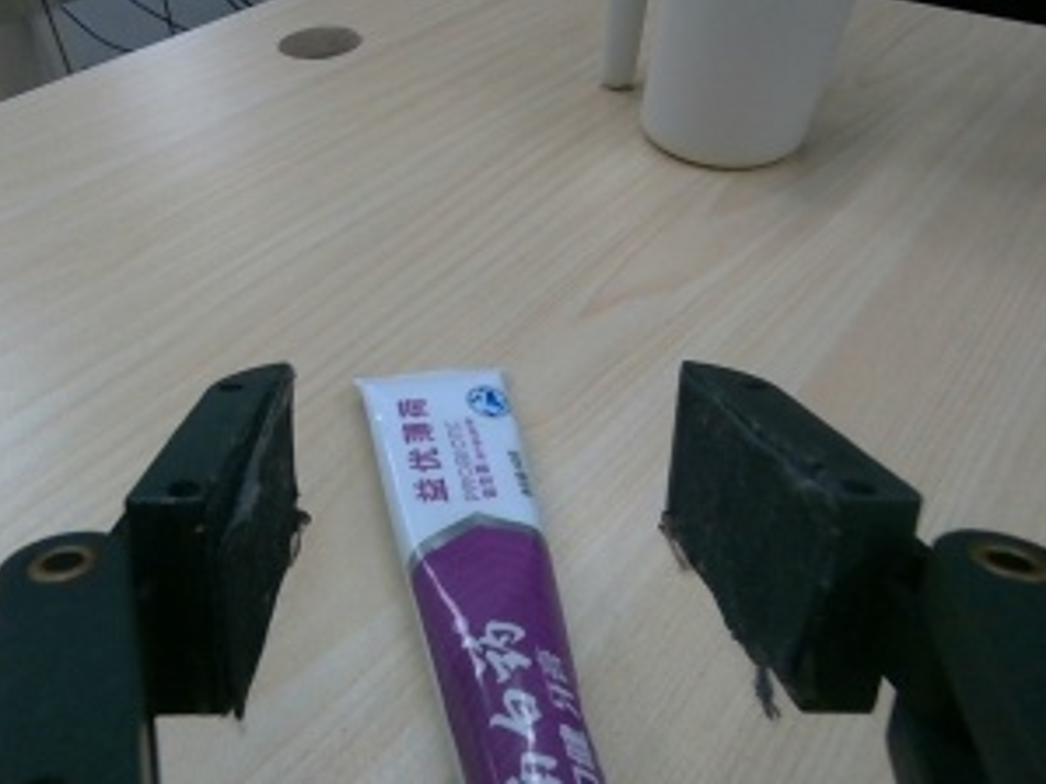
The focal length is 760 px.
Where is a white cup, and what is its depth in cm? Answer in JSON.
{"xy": [753, 1], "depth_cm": 26.7}
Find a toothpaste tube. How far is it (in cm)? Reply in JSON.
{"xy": [446, 439], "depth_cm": 19.9}
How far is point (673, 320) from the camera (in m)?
0.25
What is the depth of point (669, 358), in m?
0.24
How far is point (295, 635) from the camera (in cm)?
17.9
